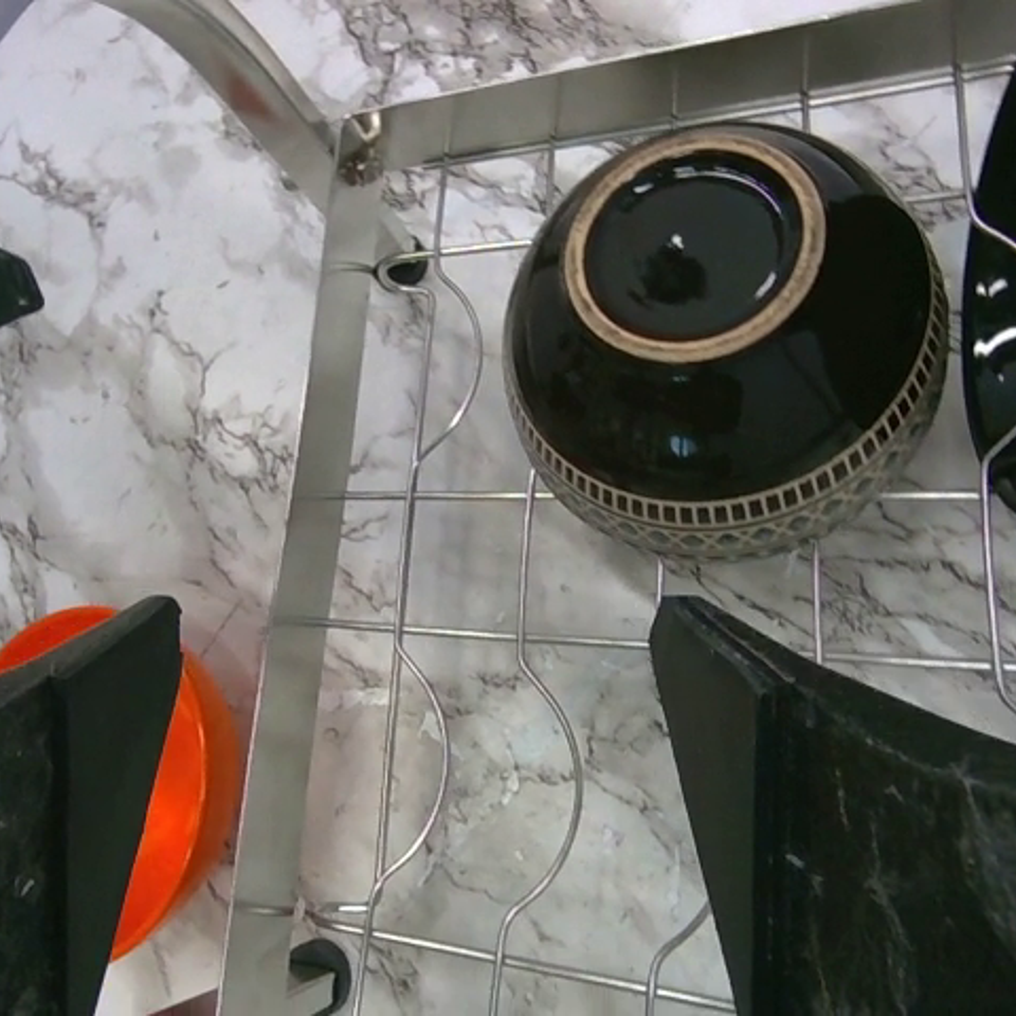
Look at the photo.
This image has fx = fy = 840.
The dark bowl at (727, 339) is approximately 100 mm in width.
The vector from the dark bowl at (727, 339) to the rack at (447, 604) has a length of 152 mm.
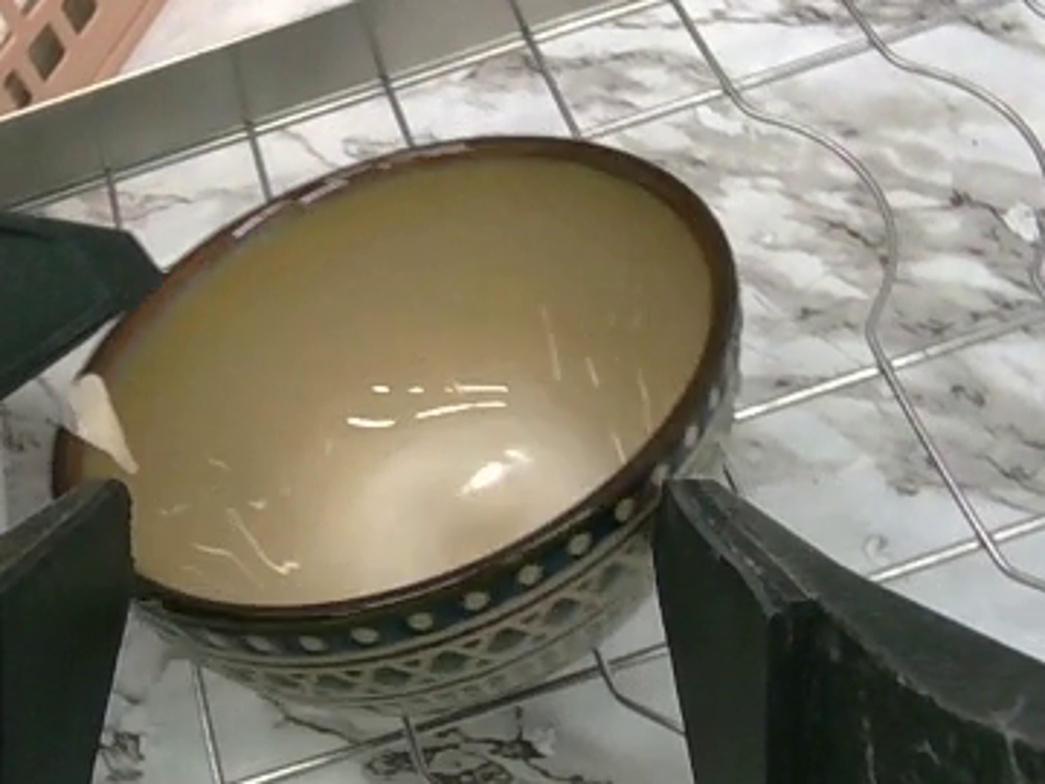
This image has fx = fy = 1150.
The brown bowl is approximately 109 mm in width.
